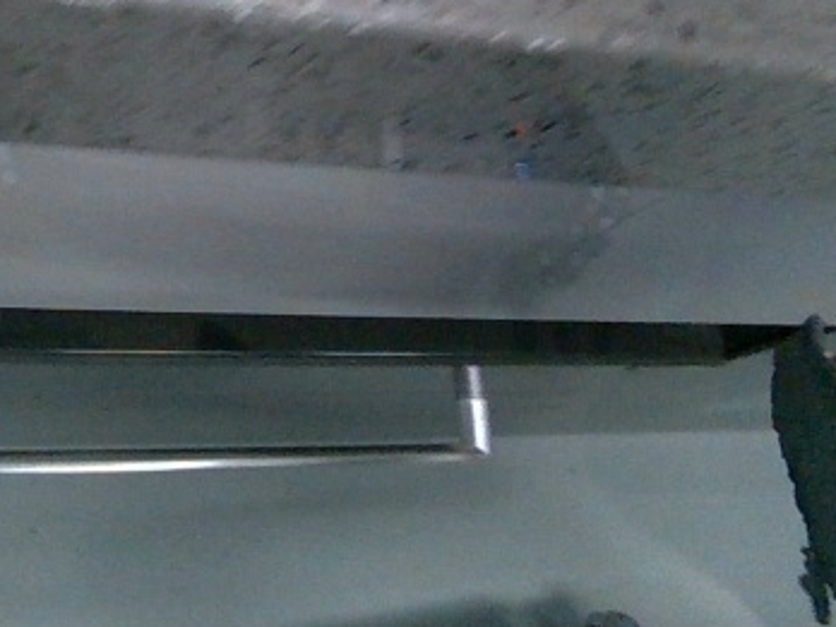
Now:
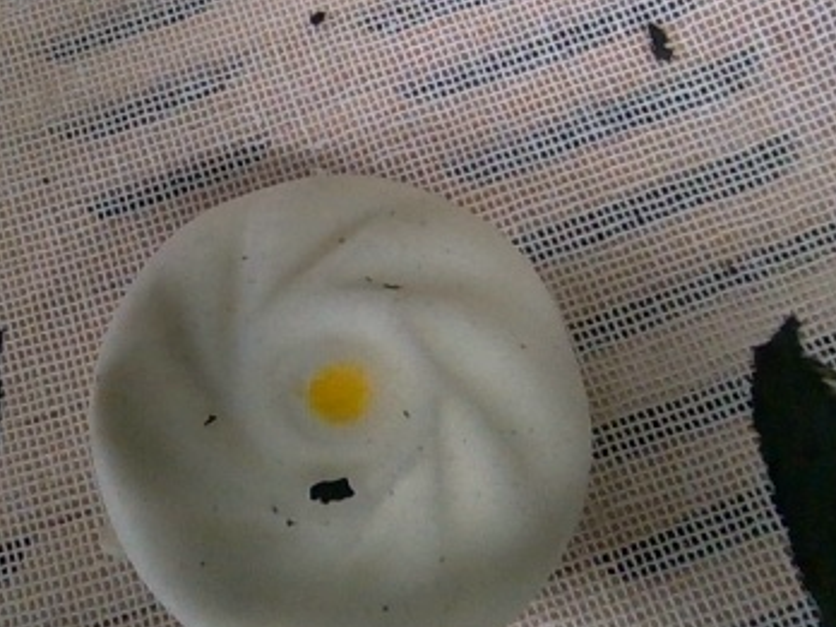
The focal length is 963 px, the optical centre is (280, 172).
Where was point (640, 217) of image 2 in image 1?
out of view
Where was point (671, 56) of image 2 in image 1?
out of view
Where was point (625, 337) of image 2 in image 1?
out of view
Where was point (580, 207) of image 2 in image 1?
out of view
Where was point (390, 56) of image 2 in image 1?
out of view
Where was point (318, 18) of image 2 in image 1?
out of view
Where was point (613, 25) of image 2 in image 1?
out of view
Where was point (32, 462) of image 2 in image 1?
out of view
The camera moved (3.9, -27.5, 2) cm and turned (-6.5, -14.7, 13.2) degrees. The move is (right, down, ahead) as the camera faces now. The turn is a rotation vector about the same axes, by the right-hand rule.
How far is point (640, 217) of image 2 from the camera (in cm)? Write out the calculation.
Same point in image 1: out of view, so can't triangulate
Depth by eye ≈ 13.5 cm
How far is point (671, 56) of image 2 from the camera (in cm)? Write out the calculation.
Same point in image 1: out of view, so can't triangulate
Depth by eye ≈ 14.1 cm
